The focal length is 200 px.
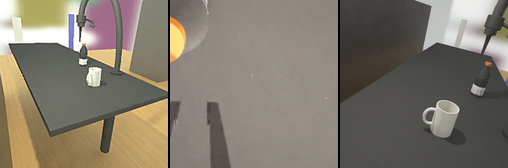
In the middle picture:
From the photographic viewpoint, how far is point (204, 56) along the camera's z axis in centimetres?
32.4

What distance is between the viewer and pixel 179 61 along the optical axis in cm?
31.9

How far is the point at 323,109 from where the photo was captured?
1.434ft

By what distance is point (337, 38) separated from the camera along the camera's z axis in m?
0.360

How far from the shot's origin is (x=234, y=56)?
0.336 meters

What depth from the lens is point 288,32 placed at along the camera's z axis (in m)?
0.335

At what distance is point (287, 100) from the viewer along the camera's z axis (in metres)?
0.407

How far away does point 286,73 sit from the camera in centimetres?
37.6
